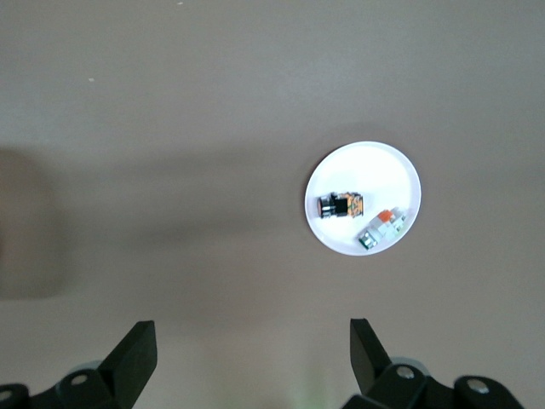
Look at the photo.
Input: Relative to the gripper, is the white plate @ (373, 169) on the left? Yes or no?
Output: No
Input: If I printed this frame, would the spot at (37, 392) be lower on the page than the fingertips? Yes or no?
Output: Yes.
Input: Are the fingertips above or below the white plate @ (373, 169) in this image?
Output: The fingertips appear below the white plate @ (373, 169) in the image.
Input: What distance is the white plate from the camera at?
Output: Its depth is about 52.4 centimetres.
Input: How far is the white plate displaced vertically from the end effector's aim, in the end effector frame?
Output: Looks like 7.4 centimetres up.
